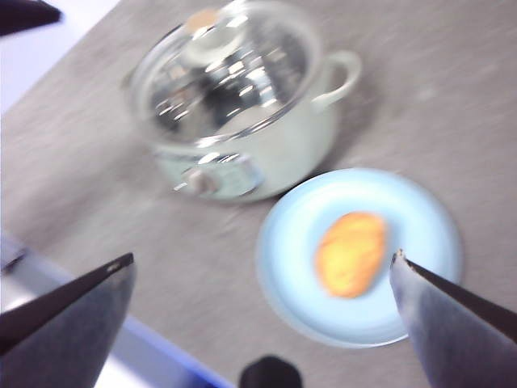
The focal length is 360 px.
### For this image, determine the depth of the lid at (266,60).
0.480 metres

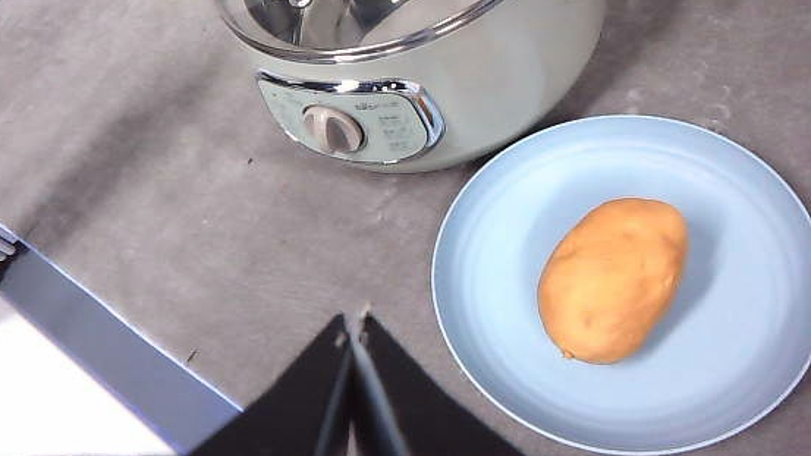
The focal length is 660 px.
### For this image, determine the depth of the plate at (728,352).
0.343 metres

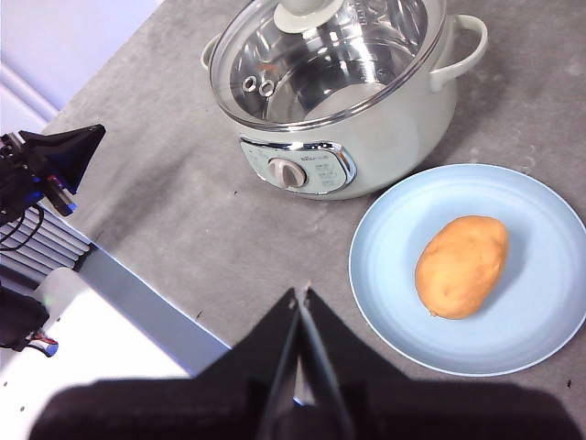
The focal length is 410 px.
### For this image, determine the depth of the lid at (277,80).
0.482 metres

